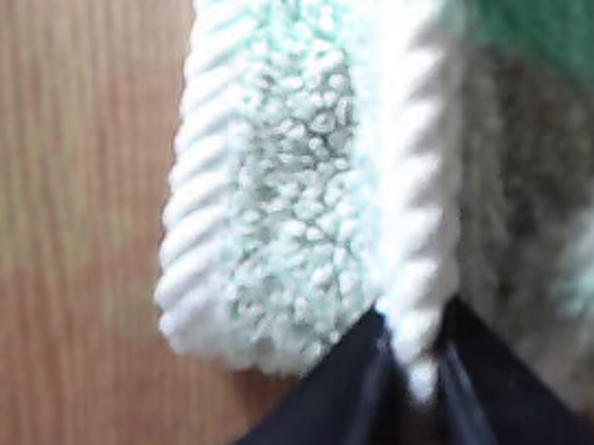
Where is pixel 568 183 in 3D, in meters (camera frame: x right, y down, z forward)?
(0.043, -0.006, 0.153)

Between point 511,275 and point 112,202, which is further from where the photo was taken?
point 112,202

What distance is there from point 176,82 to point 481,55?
0.203 feet

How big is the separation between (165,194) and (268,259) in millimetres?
28

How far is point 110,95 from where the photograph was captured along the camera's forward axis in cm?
19.0

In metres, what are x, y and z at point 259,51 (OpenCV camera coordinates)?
(-0.007, -0.030, 0.171)

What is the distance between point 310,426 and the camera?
99 millimetres

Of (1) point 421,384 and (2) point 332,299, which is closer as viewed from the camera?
(1) point 421,384

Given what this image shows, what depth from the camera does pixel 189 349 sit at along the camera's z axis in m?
0.170

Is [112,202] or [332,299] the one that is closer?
[332,299]

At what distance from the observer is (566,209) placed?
152mm

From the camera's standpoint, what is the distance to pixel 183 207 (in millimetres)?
171

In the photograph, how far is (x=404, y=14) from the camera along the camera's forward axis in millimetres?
127

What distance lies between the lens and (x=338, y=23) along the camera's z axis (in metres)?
0.169

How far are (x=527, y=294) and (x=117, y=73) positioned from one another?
0.088 meters

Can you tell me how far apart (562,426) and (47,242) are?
0.121m

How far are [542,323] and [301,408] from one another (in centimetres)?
6.1

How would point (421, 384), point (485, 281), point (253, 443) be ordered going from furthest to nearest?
point (485, 281) → point (421, 384) → point (253, 443)

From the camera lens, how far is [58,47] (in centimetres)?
19.4

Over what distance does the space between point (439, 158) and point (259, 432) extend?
0.144ft

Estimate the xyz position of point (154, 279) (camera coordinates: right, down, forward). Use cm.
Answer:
(-2.5, 1.0, 18.3)

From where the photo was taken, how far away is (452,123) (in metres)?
0.127

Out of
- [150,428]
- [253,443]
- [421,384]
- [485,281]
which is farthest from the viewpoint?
[150,428]
